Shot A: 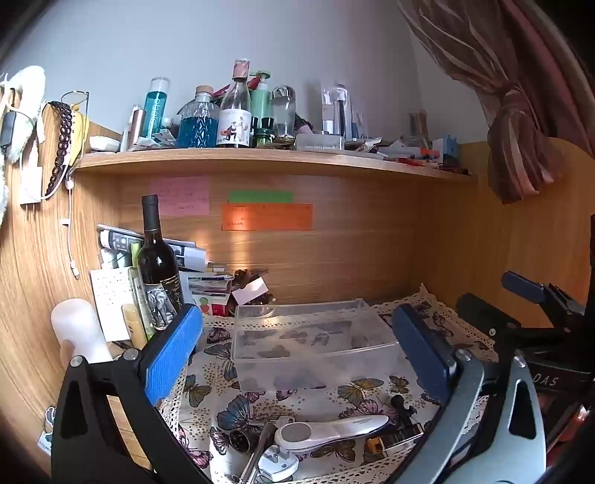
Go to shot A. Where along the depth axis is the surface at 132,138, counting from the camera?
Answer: 25.8 centimeters
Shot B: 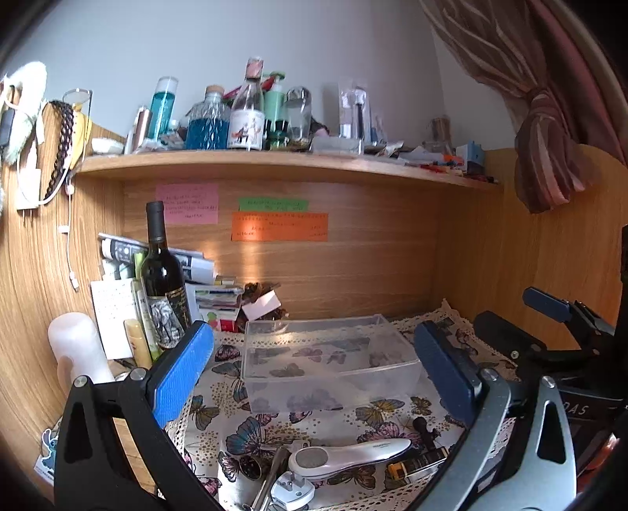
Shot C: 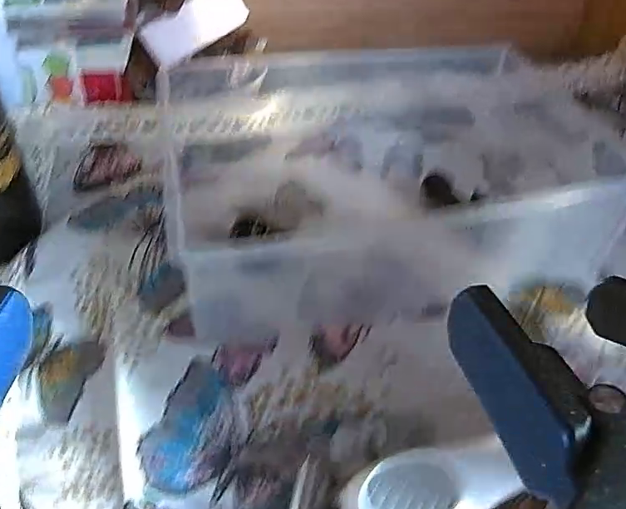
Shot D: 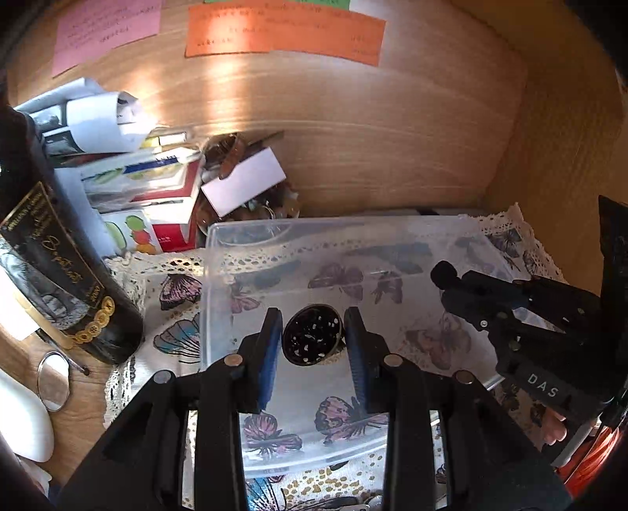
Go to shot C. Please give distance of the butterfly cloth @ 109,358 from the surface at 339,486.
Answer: 12.1 centimeters
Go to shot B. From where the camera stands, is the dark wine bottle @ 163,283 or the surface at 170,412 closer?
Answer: the surface at 170,412
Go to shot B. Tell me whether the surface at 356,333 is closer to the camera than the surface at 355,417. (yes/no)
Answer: no
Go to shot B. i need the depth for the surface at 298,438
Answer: 23.9 centimeters
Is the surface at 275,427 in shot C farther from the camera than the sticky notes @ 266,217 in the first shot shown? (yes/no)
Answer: no
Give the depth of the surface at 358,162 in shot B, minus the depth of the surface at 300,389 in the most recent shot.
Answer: 13.2 centimeters
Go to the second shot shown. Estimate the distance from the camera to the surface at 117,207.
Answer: 37.2 centimeters
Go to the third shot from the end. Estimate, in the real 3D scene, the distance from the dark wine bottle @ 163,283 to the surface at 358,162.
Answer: 31.0 centimeters
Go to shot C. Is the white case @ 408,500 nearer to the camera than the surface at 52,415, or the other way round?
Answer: the white case @ 408,500
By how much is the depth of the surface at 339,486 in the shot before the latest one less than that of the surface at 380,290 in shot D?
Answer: 3.4 centimeters
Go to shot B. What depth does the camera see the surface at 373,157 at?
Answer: 30.4 centimeters
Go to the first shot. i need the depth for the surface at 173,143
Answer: 28.4 centimeters
